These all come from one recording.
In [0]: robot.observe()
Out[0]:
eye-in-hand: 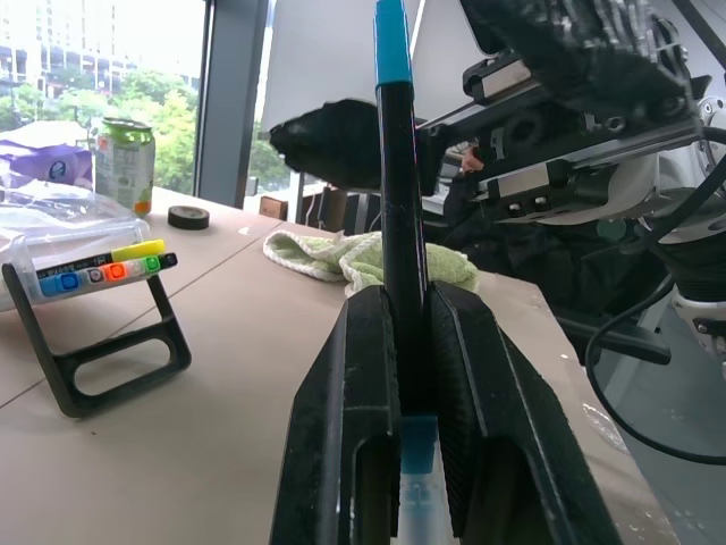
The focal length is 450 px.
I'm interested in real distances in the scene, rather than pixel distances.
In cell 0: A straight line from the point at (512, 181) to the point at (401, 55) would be 8.0 cm long.
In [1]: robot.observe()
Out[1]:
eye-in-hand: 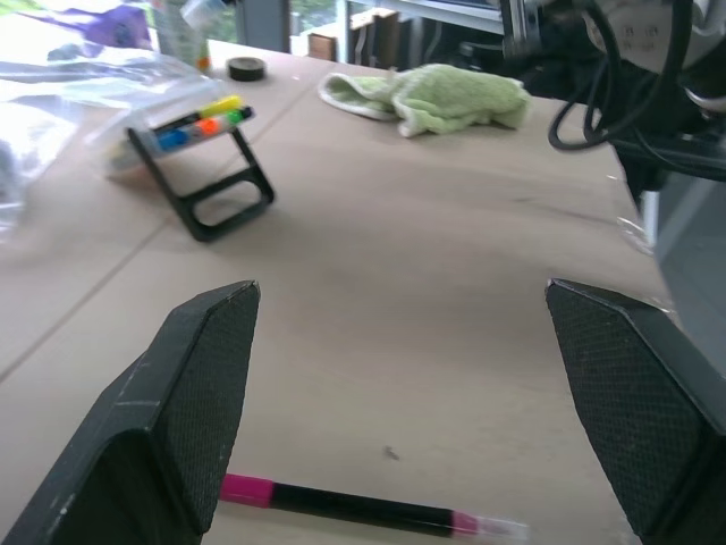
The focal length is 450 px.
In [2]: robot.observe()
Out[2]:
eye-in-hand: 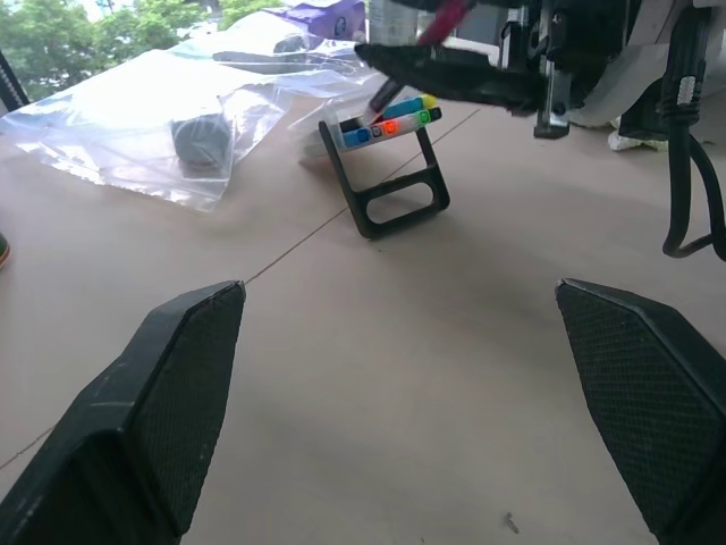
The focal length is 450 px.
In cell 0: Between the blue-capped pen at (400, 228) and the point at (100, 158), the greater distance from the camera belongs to the point at (100, 158).
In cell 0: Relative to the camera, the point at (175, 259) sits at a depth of 29.2 cm.
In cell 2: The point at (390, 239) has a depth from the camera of 34.0 cm.
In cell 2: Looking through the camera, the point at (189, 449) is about 6.9 cm away.
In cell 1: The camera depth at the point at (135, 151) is 34.6 cm.
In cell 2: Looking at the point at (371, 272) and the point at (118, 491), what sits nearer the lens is the point at (118, 491).
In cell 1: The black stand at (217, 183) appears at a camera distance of 34.3 cm.
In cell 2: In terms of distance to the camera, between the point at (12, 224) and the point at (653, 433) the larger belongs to the point at (12, 224).
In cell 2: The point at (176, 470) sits 6.4 cm from the camera.
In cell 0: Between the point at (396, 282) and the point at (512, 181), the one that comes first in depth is the point at (396, 282).
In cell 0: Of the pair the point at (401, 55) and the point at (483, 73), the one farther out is the point at (483, 73).
